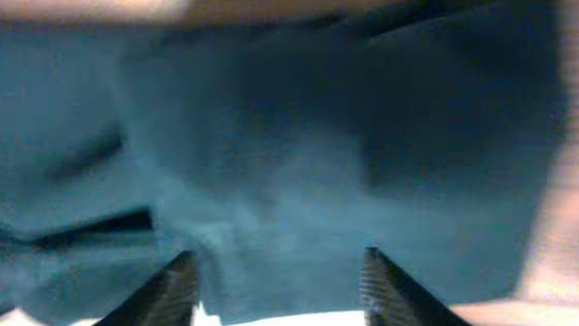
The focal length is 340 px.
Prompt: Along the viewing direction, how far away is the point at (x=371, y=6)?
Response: It's 135 millimetres away.

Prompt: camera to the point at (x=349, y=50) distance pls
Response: 134 millimetres or so.

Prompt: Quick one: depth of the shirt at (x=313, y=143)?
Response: Depth: 139 millimetres.

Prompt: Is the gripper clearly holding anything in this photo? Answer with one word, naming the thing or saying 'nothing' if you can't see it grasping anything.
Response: Nothing

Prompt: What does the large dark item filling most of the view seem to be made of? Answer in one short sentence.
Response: It seems to be made of soft fabric.

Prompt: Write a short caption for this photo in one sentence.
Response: A blurry close-up from above shows dark blue-green material spread out in front of two dark gripper tips.

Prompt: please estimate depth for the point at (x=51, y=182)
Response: The depth is 153 millimetres.

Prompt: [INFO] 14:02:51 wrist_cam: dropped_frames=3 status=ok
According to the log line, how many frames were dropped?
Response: 3 frames

